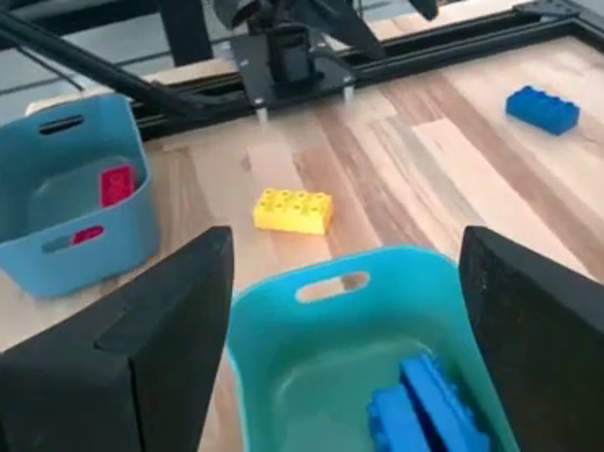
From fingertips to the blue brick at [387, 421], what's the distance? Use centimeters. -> 22.1 centimeters
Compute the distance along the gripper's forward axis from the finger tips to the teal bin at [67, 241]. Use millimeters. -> 263 millimeters
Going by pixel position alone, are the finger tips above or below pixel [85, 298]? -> Above
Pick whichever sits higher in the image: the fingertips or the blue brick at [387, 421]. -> The fingertips
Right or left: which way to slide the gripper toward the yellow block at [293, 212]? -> Left
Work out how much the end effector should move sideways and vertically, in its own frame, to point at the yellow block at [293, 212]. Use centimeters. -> Left by 1.6 centimeters, then down by 14.4 centimeters
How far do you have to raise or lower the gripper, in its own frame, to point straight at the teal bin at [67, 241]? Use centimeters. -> Down by 14.4 centimeters
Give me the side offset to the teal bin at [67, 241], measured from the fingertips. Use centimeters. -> Left by 19.1 centimeters
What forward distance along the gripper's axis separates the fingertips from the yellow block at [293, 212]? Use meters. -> 0.316 meters
